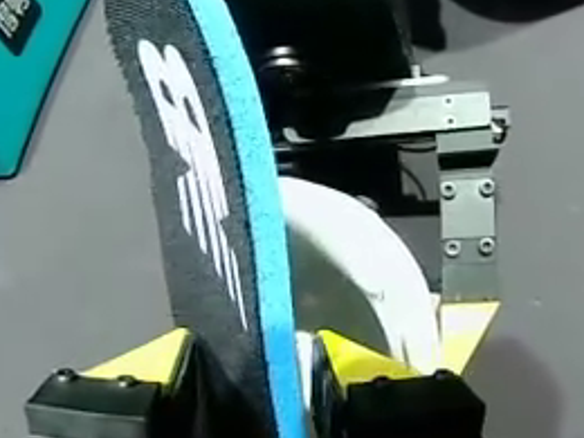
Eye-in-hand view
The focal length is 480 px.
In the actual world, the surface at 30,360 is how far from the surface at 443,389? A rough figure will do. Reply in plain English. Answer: Roughly 247 mm.
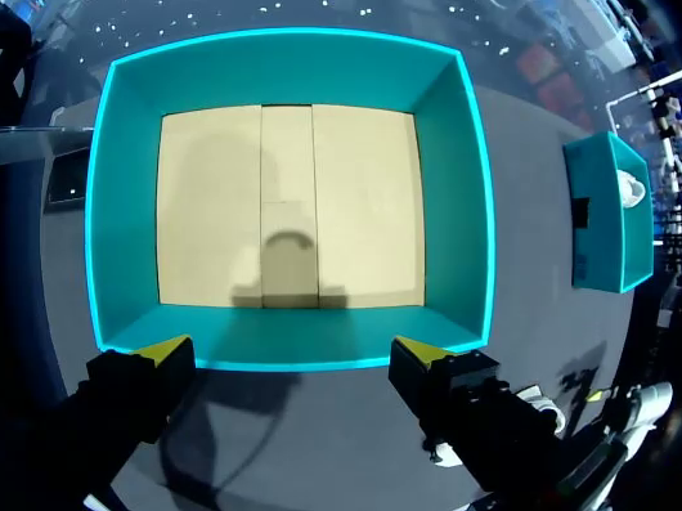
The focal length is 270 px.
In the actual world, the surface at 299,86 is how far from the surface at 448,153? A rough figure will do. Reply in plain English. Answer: Roughly 188 mm.
